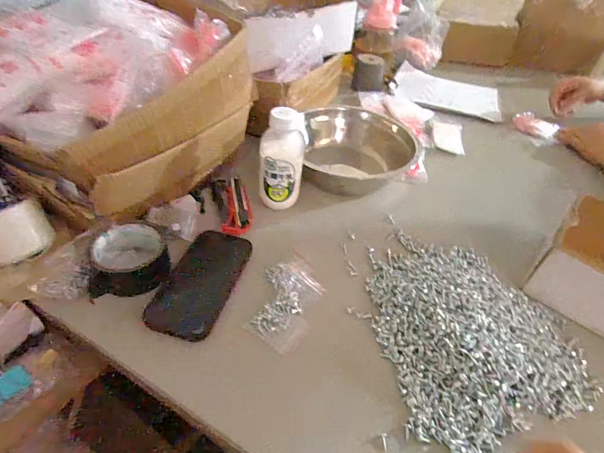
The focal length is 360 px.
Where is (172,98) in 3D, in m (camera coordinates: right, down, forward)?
(-0.168, -0.166, 0.463)

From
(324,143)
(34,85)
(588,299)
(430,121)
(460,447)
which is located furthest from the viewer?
(430,121)

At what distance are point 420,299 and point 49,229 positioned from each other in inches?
18.02

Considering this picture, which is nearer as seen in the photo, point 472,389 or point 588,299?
point 472,389

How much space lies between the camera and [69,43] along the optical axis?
44.3cm

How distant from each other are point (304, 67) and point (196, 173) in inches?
12.84

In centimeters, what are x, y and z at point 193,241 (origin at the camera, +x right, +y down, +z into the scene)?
(-15.2, 2.1, 50.1)

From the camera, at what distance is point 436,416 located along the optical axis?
359 millimetres

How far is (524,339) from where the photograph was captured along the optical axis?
401 millimetres

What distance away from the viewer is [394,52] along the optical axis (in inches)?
42.67

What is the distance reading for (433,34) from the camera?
1.076 metres

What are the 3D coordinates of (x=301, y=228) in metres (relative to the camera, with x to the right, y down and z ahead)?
(-0.001, 0.004, 0.623)

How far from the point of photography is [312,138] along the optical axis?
0.693 meters

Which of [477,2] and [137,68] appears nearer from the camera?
[137,68]

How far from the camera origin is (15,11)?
1.661 feet

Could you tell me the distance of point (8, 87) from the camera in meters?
0.385

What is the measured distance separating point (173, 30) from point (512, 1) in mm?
1141

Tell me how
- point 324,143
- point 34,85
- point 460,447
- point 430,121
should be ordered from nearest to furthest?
point 460,447 → point 34,85 → point 324,143 → point 430,121

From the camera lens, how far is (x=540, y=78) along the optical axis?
1.182m

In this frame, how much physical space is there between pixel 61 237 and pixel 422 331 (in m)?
0.447

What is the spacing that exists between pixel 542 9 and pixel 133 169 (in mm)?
1414

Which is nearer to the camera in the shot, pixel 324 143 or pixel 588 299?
pixel 588 299

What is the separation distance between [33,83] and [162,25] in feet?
0.659
